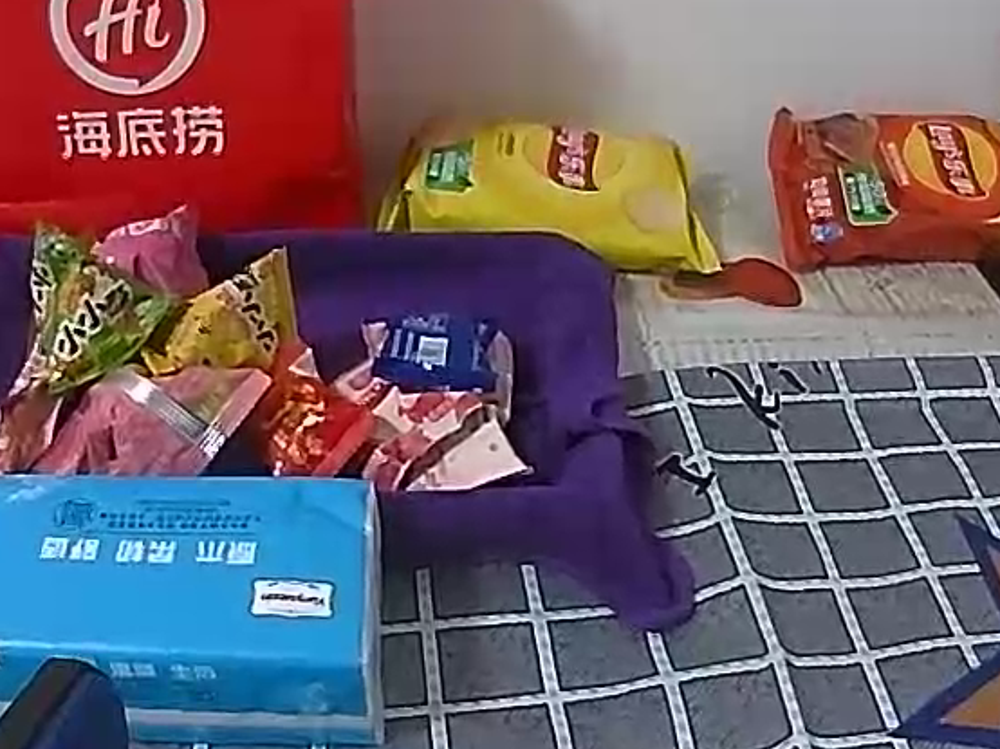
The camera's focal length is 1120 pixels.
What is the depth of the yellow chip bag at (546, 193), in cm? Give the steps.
True size: about 17.4 cm
Edge pixels: (398, 177), (699, 210)
Size in pixels = sqrt((699 - 398)^2 + (210 - 177)^2) = 303 px
Depth = focal length * true size / size in pixels = 1120 * 17.4 / 303 = 64.3 cm
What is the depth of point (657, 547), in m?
0.438
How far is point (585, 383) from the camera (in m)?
0.495
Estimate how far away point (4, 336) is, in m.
0.518
